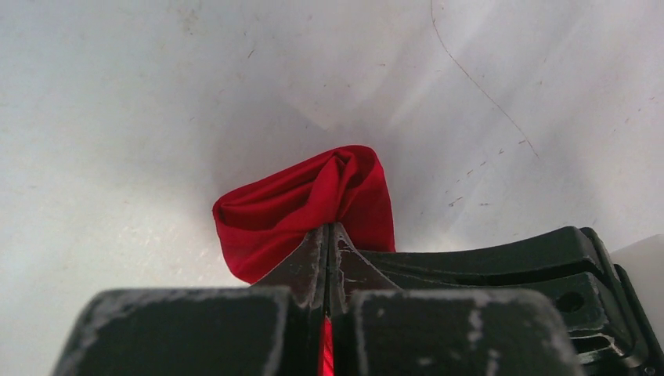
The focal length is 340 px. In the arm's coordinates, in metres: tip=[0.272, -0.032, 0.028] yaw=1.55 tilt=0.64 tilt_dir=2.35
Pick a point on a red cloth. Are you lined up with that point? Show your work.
Red cloth: at (330, 189)
Where the gripper would land, going straight down: (310, 209)
Gap right in the image ≈ 0.002 m
Gap up in the image ≈ 0.019 m
Image right, in the arm's axes = (cos(yaw), sin(yaw)) = (cos(1.55), sin(1.55)) = (0.021, 1.000)
Image up, in the arm's axes = (-sin(yaw), cos(yaw)) = (-1.000, 0.021)
Move = gap right × image right + gap up × image up = 0.002 × (0.021, 1.000) + 0.019 × (-1.000, 0.021) = (-0.019, 0.002) m
Target = tip + move = (0.272, -0.032) + (-0.019, 0.002) = (0.253, -0.030) m
Length of the move = √((-0.019)² + 0.002²) = 0.019 m
Lined up (within 0.02 m)? 0.019 < 0.02, so yes
